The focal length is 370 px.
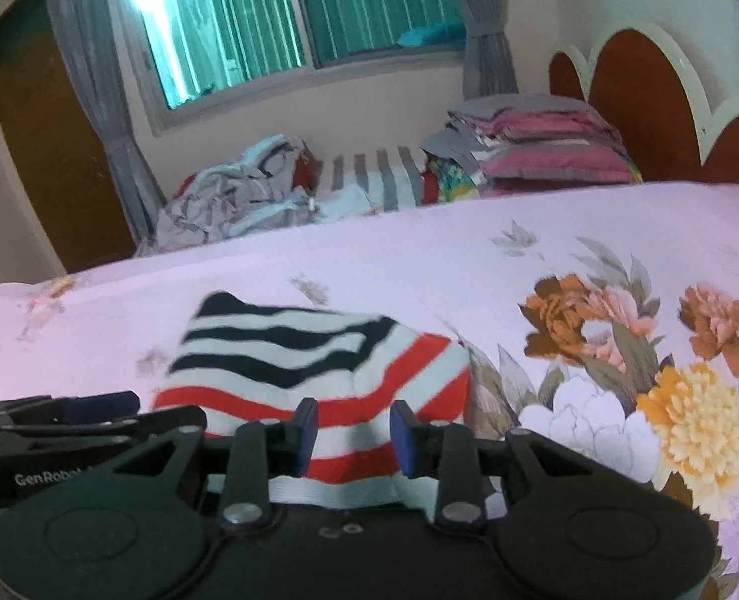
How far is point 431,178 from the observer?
127.6cm

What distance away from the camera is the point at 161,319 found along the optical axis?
0.384m

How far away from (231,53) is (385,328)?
189.2 centimetres

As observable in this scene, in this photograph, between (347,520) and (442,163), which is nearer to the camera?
(347,520)

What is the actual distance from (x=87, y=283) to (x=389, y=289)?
530 millimetres

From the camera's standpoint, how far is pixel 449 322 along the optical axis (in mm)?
309

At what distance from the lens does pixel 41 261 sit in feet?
6.087

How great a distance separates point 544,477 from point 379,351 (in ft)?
0.576

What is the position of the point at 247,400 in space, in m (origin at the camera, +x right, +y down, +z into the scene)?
(-0.076, 0.063, 0.218)

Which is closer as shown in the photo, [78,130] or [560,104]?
[560,104]

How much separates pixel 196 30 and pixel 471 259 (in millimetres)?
1937

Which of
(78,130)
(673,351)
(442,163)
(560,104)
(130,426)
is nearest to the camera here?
(130,426)

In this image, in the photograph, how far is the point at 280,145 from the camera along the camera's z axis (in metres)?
1.358

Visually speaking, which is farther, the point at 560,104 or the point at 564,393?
the point at 560,104

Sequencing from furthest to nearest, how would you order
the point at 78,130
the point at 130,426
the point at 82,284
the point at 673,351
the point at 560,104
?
the point at 78,130 > the point at 560,104 > the point at 82,284 > the point at 673,351 > the point at 130,426

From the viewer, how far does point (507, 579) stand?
3.9 centimetres

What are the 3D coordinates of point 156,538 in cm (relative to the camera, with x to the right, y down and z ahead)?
(-3.3, 3.7, 4.2)

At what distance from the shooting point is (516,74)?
1.427 meters

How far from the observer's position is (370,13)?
141.3 centimetres

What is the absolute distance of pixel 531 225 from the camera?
401 millimetres

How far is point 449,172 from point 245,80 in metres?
1.213

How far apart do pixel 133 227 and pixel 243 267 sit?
1.736 m

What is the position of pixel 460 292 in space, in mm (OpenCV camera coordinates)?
(83, -7, 336)
